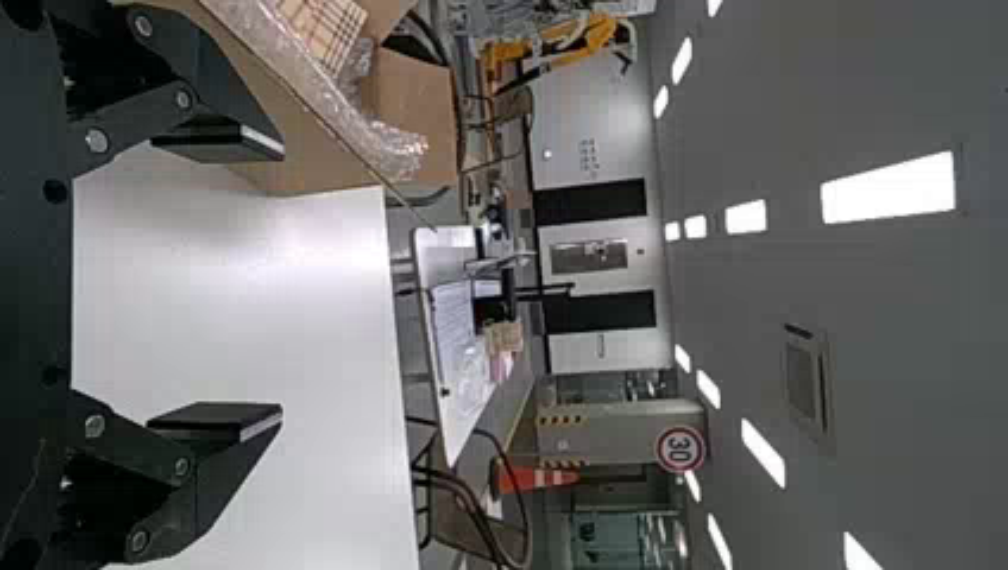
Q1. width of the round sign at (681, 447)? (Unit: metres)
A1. 0.445

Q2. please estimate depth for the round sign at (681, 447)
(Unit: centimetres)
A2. 475.8

